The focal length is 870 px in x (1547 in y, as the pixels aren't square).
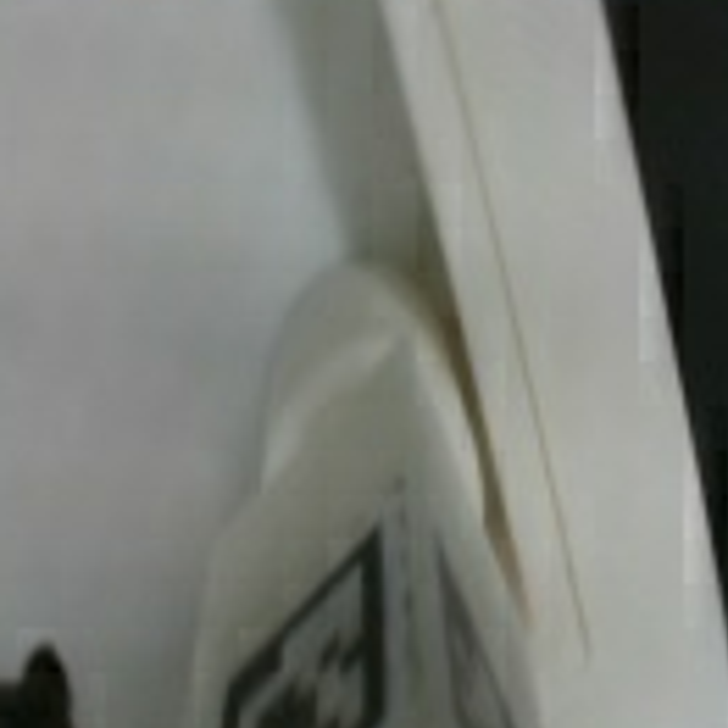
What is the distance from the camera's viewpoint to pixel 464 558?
0.331 ft

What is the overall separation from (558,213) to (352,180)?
0.039 metres

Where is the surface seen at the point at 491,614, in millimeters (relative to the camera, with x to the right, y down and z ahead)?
(15, 17, 107)

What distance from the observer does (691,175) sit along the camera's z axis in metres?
0.153

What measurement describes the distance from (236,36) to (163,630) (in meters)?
0.061

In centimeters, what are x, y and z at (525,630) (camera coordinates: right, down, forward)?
(2.5, 2.3, 13.5)

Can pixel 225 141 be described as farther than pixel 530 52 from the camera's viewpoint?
Yes

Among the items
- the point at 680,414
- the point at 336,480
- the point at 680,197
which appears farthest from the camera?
the point at 680,197

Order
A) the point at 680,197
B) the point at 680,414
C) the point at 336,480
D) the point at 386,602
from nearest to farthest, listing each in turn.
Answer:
the point at 386,602
the point at 336,480
the point at 680,414
the point at 680,197

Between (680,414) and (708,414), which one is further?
(708,414)

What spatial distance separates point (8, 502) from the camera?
0.154m

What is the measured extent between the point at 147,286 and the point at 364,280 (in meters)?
0.037

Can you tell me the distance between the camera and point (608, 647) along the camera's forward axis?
0.137 meters

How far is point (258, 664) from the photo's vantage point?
9.4cm

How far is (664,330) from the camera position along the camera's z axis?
12.9 cm

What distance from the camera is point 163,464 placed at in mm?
155

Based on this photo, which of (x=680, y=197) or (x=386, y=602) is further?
(x=680, y=197)

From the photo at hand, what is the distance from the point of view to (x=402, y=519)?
9.1 centimetres

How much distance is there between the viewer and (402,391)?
0.107 m

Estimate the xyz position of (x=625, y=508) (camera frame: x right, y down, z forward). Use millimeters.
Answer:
(39, 12, 133)

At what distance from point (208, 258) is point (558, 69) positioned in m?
0.062

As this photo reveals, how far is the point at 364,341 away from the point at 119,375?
1.89 inches

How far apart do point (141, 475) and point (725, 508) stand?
0.107 metres
